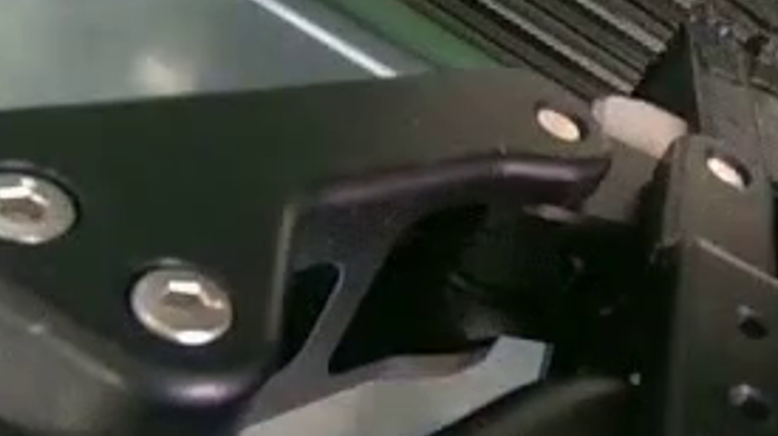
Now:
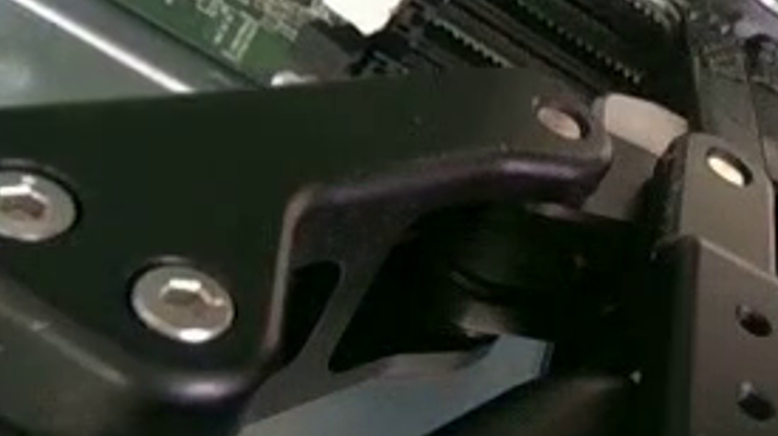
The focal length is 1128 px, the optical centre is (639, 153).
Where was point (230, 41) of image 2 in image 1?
out of view
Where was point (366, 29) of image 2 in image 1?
out of view
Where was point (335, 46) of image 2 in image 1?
out of view
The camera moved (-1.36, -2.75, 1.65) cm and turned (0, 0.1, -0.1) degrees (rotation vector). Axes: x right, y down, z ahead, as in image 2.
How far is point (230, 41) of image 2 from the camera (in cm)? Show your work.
Same point in image 1: out of view, so can't triangulate
Depth by eye ≈ 16.8 cm
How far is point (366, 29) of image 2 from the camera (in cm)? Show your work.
Same point in image 1: out of view, so can't triangulate
Depth by eye ≈ 14.6 cm
